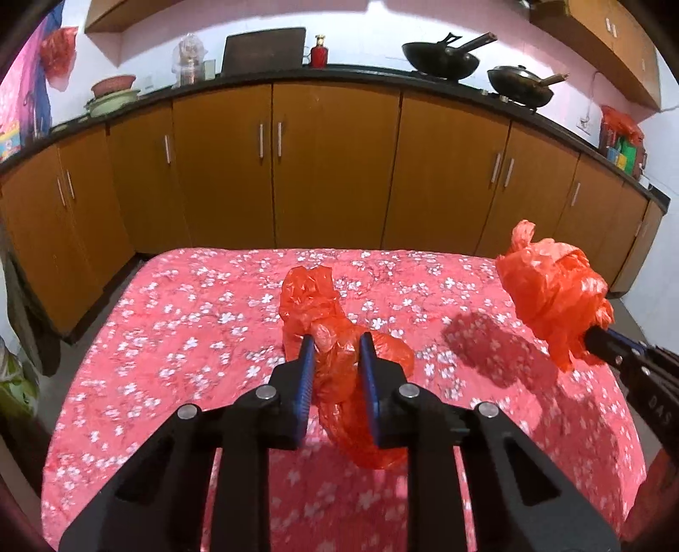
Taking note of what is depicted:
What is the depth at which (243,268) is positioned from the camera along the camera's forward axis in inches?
10.10

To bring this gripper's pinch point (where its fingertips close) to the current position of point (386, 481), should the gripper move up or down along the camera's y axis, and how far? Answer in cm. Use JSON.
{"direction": "down", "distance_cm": 8.4}

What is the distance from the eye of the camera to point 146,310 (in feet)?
0.664

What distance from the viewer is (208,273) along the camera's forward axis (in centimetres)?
24.4

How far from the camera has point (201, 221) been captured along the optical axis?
0.877 m

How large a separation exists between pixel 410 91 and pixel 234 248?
823 millimetres

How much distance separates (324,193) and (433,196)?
0.355 m

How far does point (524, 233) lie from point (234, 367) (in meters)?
0.213

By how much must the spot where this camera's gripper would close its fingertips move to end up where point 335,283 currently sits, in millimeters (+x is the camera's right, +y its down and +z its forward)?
(-3, -28, 120)

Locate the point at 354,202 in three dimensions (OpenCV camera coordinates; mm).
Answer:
(48, -238, 824)

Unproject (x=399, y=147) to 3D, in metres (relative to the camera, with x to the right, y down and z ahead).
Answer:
(0.182, -0.387, 0.702)

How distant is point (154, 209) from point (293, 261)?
3.089 feet

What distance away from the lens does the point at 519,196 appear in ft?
2.453

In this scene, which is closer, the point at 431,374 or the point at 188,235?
the point at 431,374

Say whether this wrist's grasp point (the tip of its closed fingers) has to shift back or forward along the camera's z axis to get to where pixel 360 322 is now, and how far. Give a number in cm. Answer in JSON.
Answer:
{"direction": "forward", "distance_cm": 8.4}

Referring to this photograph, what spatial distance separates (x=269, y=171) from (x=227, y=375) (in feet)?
2.416

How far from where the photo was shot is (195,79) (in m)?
0.829

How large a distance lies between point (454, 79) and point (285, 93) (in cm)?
66.0

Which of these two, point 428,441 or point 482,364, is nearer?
point 428,441

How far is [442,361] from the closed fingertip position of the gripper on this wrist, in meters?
0.104

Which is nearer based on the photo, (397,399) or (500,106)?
(397,399)

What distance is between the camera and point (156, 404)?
135 mm

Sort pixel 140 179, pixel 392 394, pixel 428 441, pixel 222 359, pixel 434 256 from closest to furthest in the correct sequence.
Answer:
pixel 428 441, pixel 392 394, pixel 222 359, pixel 434 256, pixel 140 179

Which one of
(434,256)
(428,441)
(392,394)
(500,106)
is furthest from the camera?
(500,106)

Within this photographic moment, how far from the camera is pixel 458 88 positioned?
0.560 metres

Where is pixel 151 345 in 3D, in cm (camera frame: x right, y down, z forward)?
(-15.7, 5.8, 17.3)

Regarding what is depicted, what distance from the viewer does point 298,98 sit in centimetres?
62.3
